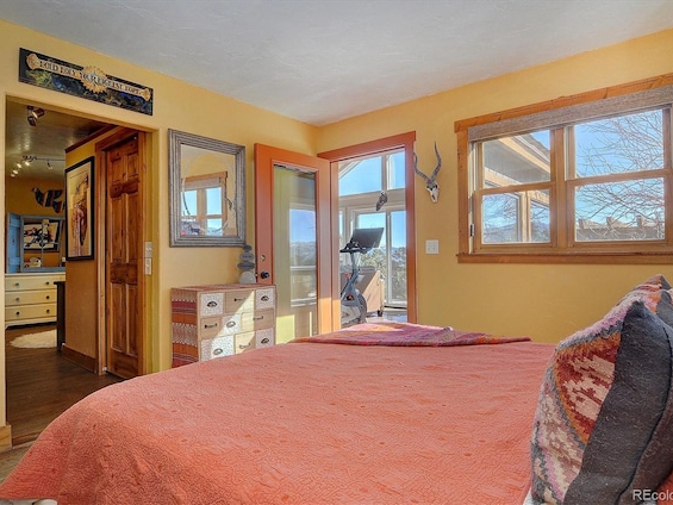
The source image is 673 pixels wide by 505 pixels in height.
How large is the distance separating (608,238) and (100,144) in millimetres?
4459

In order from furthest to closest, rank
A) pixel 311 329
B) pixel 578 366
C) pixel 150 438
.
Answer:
pixel 311 329 → pixel 150 438 → pixel 578 366

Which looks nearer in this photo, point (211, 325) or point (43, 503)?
point (43, 503)

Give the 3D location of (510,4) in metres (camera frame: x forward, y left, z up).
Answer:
(2.30, -0.98, 1.40)

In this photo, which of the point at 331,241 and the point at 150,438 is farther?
the point at 331,241

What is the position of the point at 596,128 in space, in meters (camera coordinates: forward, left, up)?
(2.92, -1.86, 0.89)

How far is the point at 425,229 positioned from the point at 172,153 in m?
2.25

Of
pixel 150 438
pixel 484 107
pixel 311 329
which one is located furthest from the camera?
pixel 311 329

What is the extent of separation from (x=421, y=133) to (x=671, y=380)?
134 inches

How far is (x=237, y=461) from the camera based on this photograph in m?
0.82

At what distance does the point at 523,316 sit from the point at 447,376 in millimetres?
2041

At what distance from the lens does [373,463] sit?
80 centimetres

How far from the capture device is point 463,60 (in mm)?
2976

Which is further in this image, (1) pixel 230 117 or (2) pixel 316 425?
(1) pixel 230 117

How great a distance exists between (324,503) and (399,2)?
2.46m

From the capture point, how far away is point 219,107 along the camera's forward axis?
3.57 meters

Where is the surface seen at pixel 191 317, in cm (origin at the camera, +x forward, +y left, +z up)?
(298, 108, -48)

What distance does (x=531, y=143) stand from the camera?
322 centimetres

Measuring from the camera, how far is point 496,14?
2.40 metres

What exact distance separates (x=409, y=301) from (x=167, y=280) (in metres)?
2.11

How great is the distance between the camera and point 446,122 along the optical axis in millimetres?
3561

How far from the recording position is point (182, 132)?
326cm

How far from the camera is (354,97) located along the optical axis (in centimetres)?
367
